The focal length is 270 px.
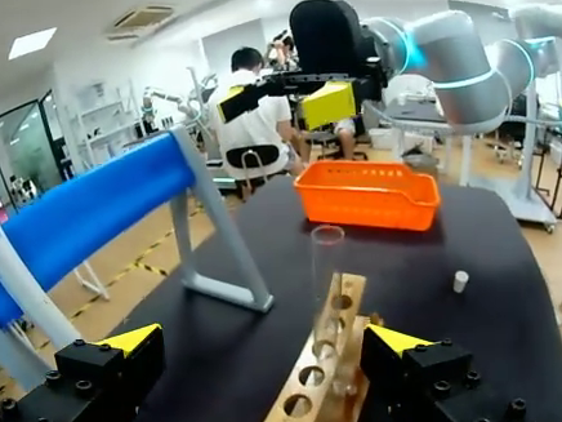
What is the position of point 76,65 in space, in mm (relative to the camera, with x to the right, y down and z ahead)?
(-3352, -2564, 3163)

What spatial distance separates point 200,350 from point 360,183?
1.639ft

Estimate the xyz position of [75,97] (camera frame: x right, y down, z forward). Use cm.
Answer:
(-334.4, -197.7, 330.8)

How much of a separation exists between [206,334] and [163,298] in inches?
5.06

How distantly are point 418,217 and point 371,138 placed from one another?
131.16 inches

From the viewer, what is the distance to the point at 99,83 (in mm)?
3443

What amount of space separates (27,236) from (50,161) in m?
5.97

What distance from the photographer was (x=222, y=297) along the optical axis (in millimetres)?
407

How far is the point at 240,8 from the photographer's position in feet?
12.16

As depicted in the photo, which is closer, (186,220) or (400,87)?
(186,220)

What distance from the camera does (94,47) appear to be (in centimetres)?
321.4

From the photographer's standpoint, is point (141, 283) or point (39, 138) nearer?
point (141, 283)

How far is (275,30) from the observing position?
15.604 feet

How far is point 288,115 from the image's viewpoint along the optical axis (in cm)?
164.2

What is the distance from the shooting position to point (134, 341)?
79 mm

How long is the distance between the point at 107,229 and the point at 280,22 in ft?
19.29

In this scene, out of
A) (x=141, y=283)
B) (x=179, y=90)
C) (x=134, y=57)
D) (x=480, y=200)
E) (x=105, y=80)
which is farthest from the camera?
(x=179, y=90)

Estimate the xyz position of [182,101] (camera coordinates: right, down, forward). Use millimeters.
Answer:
(-994, -1149, 2539)

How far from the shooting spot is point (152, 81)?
4.65 m

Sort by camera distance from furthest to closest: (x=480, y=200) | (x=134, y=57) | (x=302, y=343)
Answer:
(x=134, y=57), (x=480, y=200), (x=302, y=343)

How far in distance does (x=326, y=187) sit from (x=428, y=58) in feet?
1.00

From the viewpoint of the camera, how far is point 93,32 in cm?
262.3

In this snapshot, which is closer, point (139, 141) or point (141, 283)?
point (141, 283)
